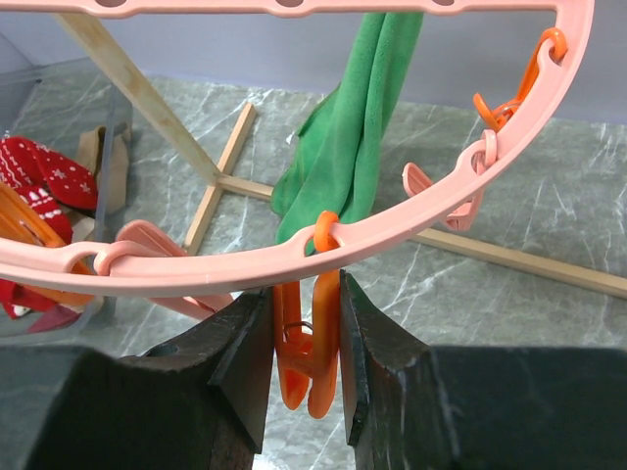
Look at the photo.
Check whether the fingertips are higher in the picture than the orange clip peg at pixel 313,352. Yes
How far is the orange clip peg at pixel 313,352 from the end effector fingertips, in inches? About 1.1 inches
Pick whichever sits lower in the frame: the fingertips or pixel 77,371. Pixel 77,371
